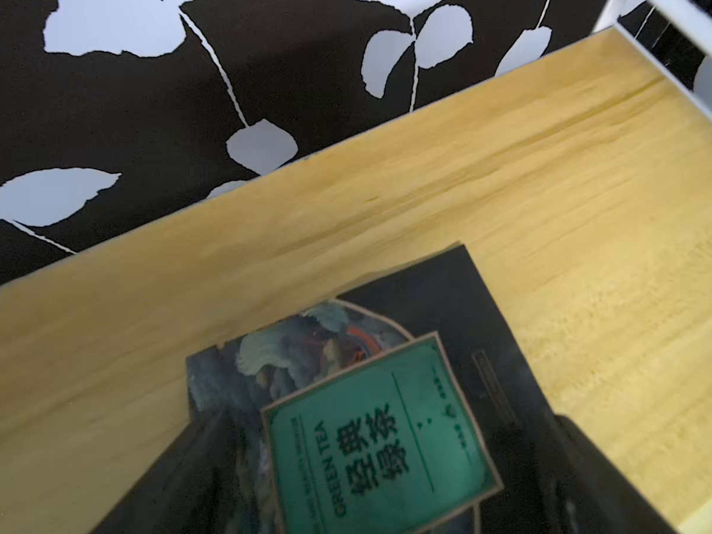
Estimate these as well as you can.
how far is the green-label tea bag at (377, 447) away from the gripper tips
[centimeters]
0.6 cm
